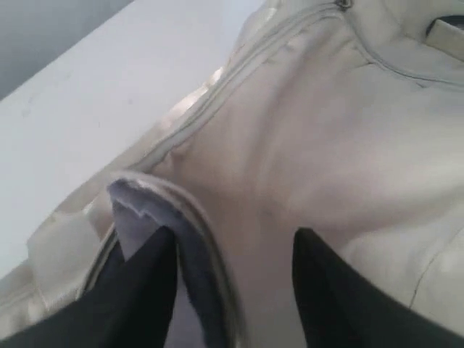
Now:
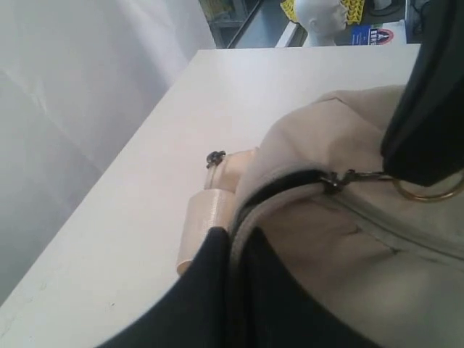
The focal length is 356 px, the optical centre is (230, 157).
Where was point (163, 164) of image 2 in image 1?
[165, 25]
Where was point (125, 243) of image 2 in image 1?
[128, 75]
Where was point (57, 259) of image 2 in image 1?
[62, 75]
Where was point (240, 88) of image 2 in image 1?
out of view
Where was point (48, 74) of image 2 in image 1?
out of view
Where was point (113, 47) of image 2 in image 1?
out of view
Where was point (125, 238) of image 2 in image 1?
[128, 73]
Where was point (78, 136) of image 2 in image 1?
out of view
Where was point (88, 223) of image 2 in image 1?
[91, 54]
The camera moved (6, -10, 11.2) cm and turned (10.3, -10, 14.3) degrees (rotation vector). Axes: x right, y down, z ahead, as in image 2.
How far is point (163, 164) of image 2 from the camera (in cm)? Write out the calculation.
Match in image 1: (165, 25)
Lens distortion: small
With the camera's turn undone = (165, 25) rotated by (-10.3, 10, -14.3) degrees = (208, 107)
Parallax in y = 107 − 164 = -57 px
Pixels from centre = 107 − 157 = -50 px
Depth = (focal length × move down − pixels from centre × move ahead) ÷ parallax = (356 × (-10) − (-50) × 11.2) ÷ (-57) = (-3560 − (-560)) ÷ (-57) = -3000 ÷ (-57) = 52.6 cm
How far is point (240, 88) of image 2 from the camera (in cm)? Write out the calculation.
Match in image 1: out of view, so can't triangulate
Depth ≈ 61.0 cm
